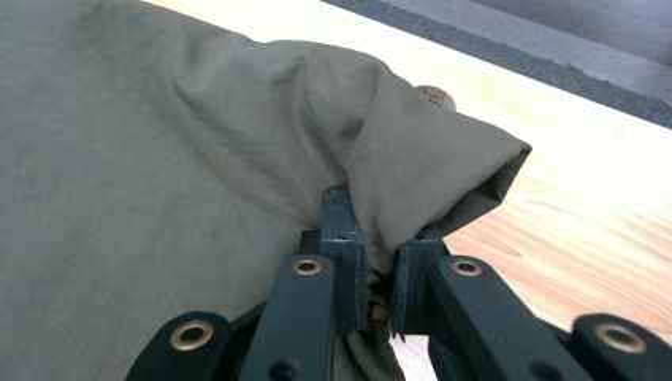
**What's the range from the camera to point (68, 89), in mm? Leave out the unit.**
174

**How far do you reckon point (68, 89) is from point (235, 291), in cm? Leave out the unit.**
14.4

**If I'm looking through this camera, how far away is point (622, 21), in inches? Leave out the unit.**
52.5

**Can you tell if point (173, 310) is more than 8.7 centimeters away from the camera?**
Yes.

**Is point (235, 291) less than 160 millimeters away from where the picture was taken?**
Yes.

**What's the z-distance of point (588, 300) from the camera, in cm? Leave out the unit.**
22.3

